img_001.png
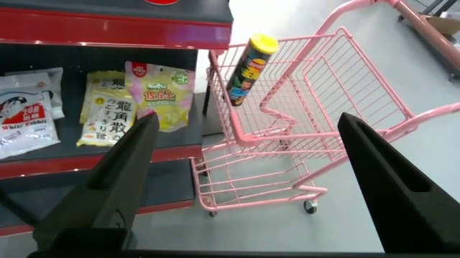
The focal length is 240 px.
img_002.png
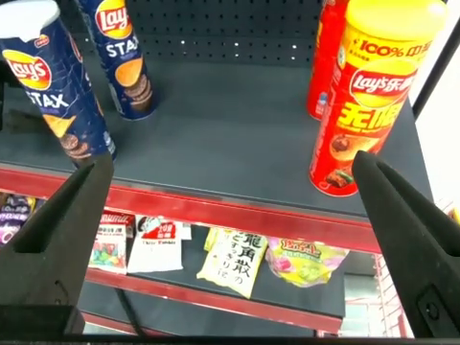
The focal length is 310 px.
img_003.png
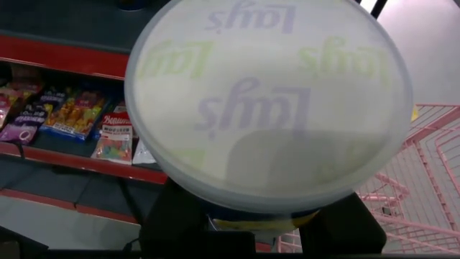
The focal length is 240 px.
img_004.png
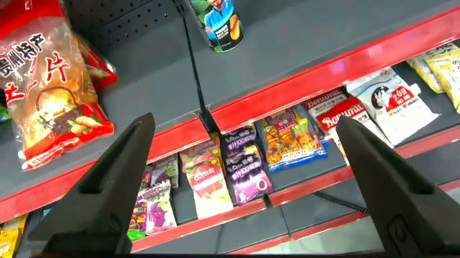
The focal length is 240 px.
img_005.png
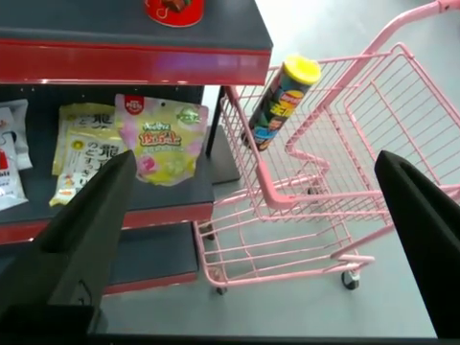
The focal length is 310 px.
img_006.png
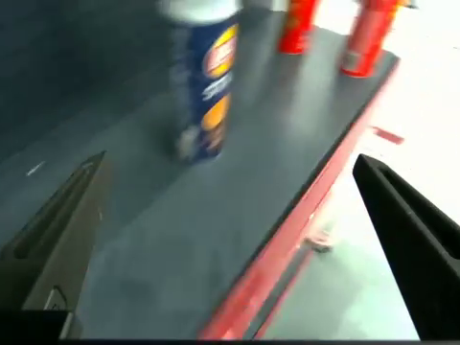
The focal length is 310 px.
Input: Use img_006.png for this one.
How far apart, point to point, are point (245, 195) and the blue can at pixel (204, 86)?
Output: 14.6 centimeters
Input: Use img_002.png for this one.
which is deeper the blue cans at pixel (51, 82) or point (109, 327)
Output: point (109, 327)
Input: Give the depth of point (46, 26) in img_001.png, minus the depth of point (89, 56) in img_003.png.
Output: -8.1 centimeters
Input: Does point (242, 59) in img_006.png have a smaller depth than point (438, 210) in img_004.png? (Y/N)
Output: N
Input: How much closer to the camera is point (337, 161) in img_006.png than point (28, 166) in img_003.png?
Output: 64.8 centimeters
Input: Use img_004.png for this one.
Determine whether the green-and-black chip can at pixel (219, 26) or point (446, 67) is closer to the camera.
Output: the green-and-black chip can at pixel (219, 26)
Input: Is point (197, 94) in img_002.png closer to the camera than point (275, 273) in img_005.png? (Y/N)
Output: Y
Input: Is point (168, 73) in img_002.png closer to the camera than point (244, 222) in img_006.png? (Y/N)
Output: N
